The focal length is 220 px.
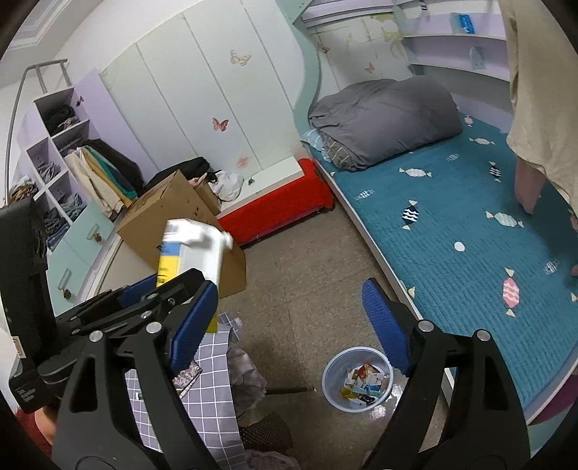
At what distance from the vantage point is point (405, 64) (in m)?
1.324

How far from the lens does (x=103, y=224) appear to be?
39.88 inches

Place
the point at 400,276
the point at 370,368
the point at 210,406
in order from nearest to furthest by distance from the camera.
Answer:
1. the point at 210,406
2. the point at 400,276
3. the point at 370,368

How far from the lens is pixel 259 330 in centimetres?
117.5

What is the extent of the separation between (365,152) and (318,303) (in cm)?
83.1

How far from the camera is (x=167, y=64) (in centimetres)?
109.6

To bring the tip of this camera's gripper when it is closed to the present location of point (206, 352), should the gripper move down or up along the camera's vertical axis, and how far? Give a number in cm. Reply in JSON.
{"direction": "down", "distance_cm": 24.1}

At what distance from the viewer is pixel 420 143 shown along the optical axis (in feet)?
3.384

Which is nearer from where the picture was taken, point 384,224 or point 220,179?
point 384,224

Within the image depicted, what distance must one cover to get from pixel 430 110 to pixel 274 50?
42.83 inches

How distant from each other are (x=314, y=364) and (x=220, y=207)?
1198 mm

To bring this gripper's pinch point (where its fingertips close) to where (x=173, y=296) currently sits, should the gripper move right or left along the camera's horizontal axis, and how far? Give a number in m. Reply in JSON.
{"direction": "left", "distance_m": 0.076}

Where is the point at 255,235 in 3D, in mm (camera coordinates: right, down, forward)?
(-262, 97, 1643)

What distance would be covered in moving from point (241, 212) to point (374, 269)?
0.936 meters

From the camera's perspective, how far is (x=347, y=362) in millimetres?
720

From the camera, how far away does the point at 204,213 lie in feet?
4.372

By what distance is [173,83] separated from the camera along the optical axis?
119.6 centimetres

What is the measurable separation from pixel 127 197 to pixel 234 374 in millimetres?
1303

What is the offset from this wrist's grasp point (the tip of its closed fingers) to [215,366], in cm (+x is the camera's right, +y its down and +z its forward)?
(-15.2, 25.3, 23.3)

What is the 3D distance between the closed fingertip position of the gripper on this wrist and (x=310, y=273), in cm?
123.9

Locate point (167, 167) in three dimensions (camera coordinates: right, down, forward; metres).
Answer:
(-0.992, -0.442, 1.554)

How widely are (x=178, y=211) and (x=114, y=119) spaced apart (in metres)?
1.043

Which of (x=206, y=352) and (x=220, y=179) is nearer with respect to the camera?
(x=206, y=352)

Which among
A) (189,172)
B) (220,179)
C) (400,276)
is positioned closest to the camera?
(400,276)

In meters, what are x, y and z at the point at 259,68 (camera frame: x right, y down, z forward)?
(-0.216, -1.075, 1.273)

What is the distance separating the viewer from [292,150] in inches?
66.78
